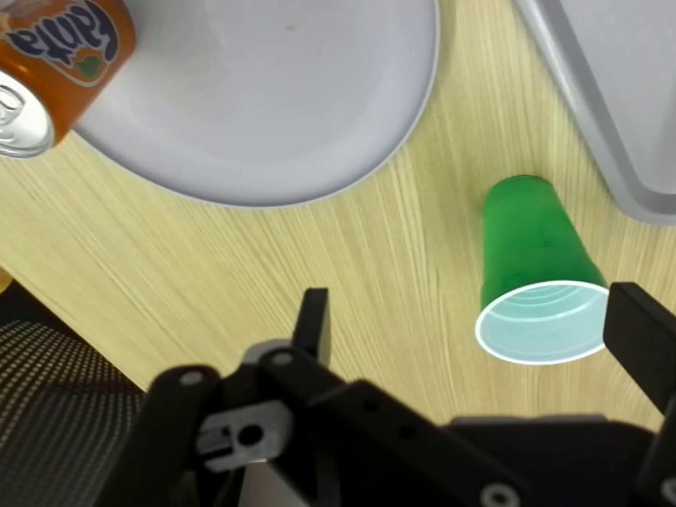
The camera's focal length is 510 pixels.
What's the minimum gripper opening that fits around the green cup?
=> Around 0.073 meters
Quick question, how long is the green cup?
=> Around 0.130 meters
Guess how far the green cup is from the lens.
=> Around 0.375 meters
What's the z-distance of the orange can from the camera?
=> Around 0.231 meters
